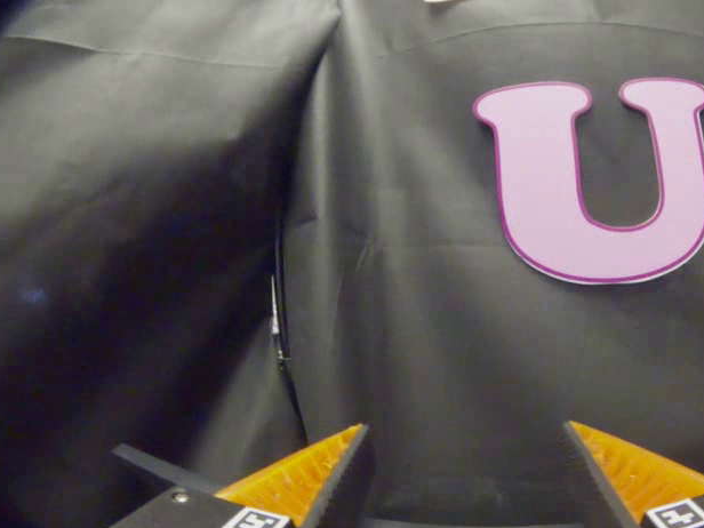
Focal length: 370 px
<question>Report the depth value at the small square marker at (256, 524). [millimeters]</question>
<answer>66 mm</answer>
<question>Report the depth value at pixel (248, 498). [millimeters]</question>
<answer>85 mm</answer>
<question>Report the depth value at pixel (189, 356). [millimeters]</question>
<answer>364 mm</answer>
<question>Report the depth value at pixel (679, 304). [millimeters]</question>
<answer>228 mm</answer>
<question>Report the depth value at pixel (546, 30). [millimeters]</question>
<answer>295 mm</answer>
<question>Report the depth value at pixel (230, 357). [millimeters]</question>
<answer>410 mm</answer>
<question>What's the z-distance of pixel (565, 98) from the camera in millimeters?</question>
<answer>285 mm</answer>
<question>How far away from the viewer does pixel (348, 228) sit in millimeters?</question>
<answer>384 mm</answer>
